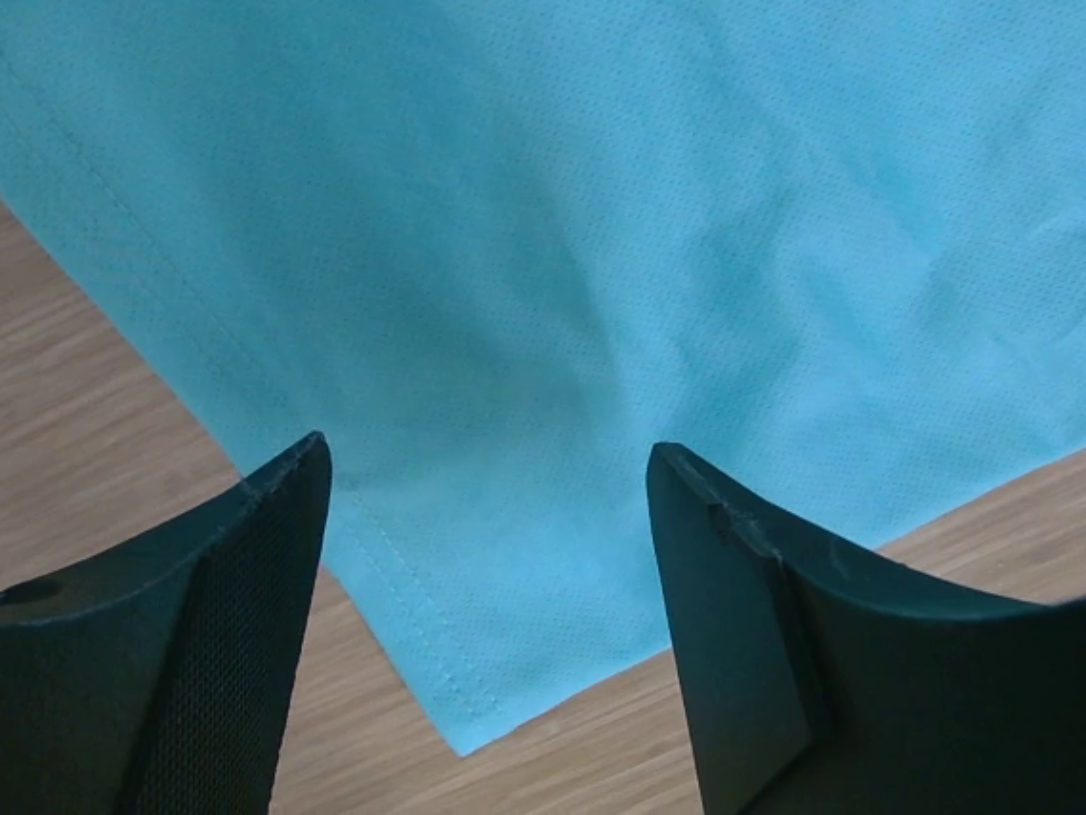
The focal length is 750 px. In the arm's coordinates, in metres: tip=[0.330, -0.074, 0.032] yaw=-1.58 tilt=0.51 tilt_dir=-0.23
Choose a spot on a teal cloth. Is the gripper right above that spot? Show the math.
Teal cloth: pixel (506, 195)
Going straight down, the gripper lands at: (484, 409)
Gap right in the image ≈ 0.005 m
Gap up in the image ≈ 0.047 m
Image right, in the arm's axes = (cos(yaw), sin(yaw)) = (cos(-1.58), sin(-1.58)) = (-0.009, -1.000)
Image up, in the arm's axes = (-sin(yaw), cos(yaw)) = (1.000, -0.009)
Move = gap right × image right + gap up × image up = 0.005 × (-0.009, -1.000) + 0.047 × (1.000, -0.009) = (0.047, -0.005) m
Goal = tip + move = (0.330, -0.074) + (0.047, -0.005) = (0.377, -0.079) m
Distance to move = √(0.047² + (-0.005)²) = 0.047 m
Lined up (within 0.02 m)? 0.047 ≥ 0.02, so no
